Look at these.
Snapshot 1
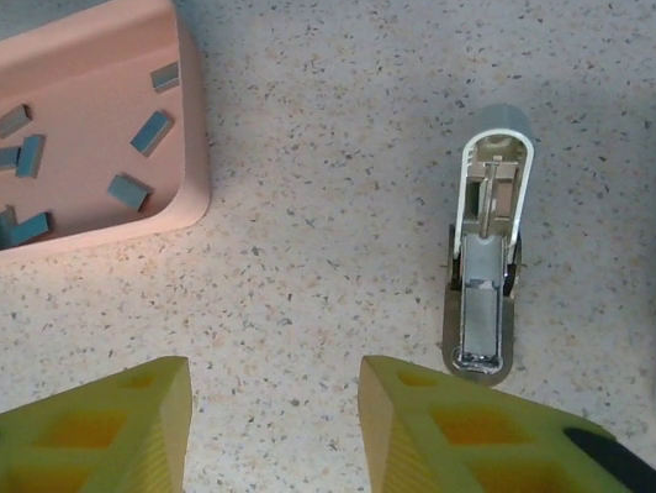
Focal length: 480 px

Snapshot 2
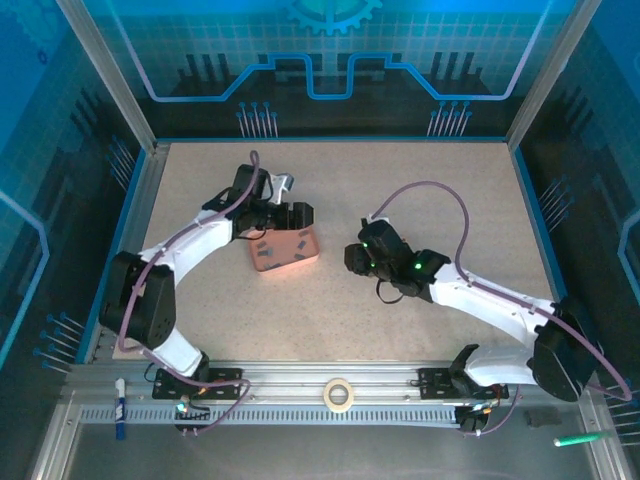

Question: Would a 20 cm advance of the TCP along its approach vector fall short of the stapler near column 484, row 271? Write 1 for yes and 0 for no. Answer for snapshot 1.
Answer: 0

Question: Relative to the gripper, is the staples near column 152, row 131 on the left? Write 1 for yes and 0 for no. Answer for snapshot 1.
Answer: 1

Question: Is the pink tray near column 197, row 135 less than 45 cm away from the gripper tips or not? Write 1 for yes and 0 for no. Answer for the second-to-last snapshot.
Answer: 1

